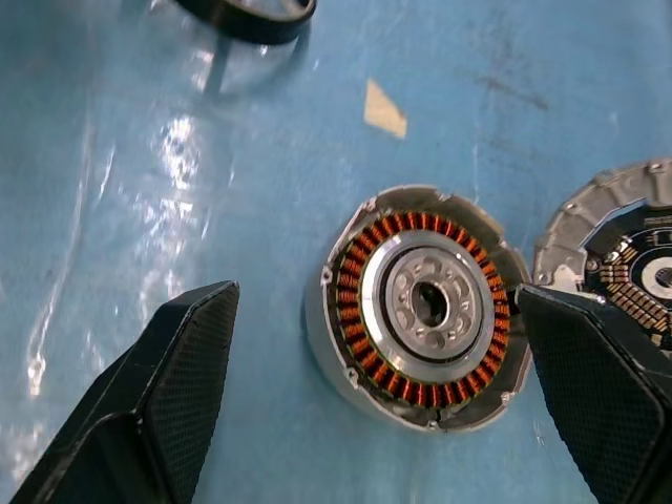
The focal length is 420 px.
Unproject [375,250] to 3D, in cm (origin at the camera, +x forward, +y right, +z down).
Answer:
(15.8, 1.7, -0.1)

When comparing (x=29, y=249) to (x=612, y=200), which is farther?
(x=612, y=200)

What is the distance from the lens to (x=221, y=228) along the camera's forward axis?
0.544ft

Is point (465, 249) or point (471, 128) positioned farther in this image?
point (471, 128)

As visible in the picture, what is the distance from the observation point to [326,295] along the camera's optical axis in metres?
0.144

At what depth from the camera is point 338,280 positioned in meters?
0.151

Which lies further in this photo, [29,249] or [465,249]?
[465,249]

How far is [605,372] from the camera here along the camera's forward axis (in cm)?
7.0

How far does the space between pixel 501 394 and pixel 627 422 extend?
0.099 metres

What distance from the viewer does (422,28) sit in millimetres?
241

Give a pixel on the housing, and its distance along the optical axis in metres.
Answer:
(420,307), 0.158 metres

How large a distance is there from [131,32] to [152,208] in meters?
0.080

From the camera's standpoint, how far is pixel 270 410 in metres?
0.155

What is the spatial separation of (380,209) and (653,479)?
11.7cm

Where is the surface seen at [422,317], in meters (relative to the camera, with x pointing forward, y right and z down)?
(0.157, 0.035, 0.024)

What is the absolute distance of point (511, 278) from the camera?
0.583 feet

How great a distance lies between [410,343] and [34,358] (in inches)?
4.97

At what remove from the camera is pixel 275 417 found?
15.5 cm
